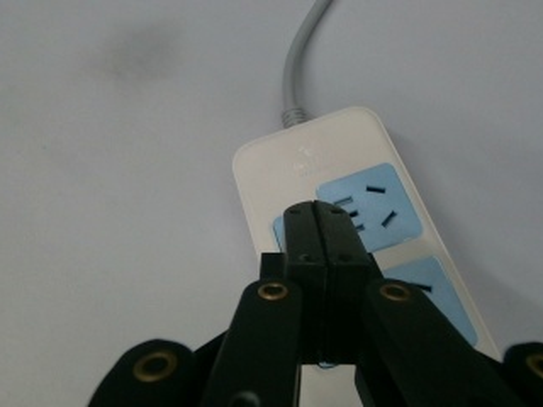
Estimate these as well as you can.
Would pixel (340, 160) be farther from the viewpoint than pixel (365, 351)? Reply YES or NO. Answer: YES.
Would pixel (5, 61) be farther from the viewpoint than pixel (97, 256)? Reply YES or NO. Answer: YES.
Would pixel (352, 89) be farther from the viewpoint than pixel (362, 234)? Reply YES or NO. Answer: YES.
Does the gap between the lens and pixel (168, 66) exceed 0.17 m? Reply YES or NO. Answer: YES.
What's the straight distance from pixel (168, 66) over to pixel (5, 61)? Answer in a sentence. Answer: The distance from pixel (168, 66) to pixel (5, 61) is 0.130 m.
Compute the norm of the vector from pixel (365, 351) to pixel (352, 89). Answer in a sentence. Answer: The estimated distance from pixel (352, 89) to pixel (365, 351) is 0.165 m.
